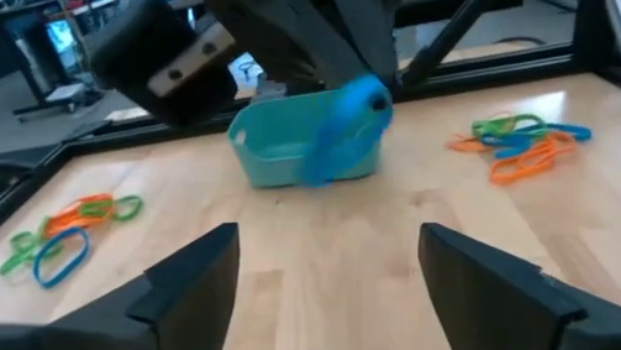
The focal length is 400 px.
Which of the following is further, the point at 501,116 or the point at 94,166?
the point at 94,166

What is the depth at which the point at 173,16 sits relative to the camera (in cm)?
17.2

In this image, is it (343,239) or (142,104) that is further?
(343,239)

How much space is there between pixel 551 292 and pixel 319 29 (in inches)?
3.91

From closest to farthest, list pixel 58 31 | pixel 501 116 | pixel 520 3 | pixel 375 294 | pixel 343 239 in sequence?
1. pixel 375 294
2. pixel 343 239
3. pixel 501 116
4. pixel 520 3
5. pixel 58 31

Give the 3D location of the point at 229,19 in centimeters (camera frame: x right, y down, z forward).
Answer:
(-3.2, -6.0, 15.4)

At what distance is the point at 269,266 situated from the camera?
0.31m

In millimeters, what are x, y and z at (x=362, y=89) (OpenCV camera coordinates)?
(15, -24, 114)

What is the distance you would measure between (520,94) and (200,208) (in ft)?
1.30

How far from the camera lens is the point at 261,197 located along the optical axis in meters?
0.40

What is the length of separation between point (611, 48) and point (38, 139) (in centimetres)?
385.4

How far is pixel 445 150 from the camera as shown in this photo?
41.2cm

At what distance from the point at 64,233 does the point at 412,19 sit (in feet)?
2.42

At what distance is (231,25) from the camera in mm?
157

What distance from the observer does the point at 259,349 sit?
25.1 centimetres

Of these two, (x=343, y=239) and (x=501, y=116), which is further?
(x=501, y=116)

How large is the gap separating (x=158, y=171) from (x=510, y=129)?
0.40 m

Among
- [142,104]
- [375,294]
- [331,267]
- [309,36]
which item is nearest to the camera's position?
[309,36]

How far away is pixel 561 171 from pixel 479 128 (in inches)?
3.55

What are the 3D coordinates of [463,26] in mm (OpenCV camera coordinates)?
(185, -179, 488)

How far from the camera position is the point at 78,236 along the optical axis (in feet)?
1.31

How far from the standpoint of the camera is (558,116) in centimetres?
42.9

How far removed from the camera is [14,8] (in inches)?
137.47
